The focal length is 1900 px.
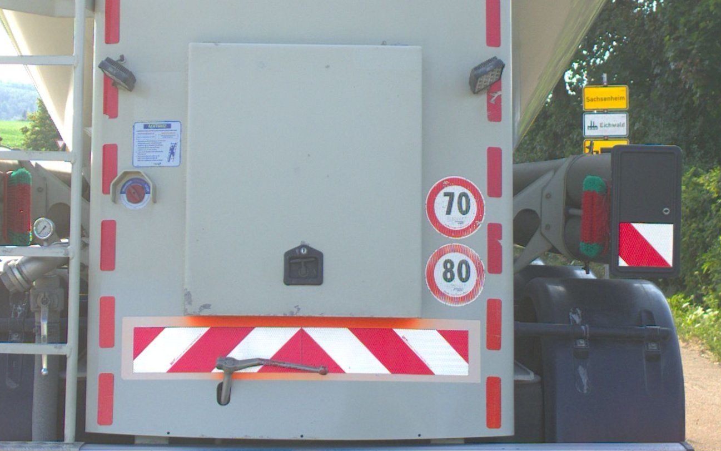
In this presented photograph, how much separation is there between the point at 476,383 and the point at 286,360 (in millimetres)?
590

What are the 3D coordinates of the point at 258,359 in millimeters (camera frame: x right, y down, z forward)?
(-312, 409, 5846)

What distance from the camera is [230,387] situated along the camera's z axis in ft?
19.2

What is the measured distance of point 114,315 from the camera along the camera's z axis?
5.90 meters

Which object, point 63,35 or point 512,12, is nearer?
point 512,12

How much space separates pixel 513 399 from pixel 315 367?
633mm

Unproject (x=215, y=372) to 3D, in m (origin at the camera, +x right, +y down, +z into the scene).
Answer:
(-0.45, 0.45, 5.87)

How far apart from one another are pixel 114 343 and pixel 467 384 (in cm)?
110

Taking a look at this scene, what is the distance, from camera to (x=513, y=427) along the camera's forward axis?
5.95 meters

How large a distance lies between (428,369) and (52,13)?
1999 mm

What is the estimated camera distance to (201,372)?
19.3ft

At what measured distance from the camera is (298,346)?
5.86 meters

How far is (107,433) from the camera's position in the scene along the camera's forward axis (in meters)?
5.92

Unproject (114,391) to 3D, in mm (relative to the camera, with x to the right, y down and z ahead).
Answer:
(-764, 511, 5894)

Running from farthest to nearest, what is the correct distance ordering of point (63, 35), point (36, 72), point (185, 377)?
1. point (36, 72)
2. point (63, 35)
3. point (185, 377)

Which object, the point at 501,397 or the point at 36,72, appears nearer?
the point at 501,397

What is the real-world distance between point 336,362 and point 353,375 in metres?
0.07

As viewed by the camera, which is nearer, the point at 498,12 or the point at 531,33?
the point at 498,12

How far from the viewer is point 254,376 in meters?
5.82

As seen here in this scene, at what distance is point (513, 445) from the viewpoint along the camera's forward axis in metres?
6.03

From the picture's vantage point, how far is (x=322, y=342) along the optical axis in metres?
5.88

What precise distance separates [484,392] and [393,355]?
346 mm

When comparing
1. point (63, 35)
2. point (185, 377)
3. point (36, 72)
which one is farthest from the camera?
point (36, 72)
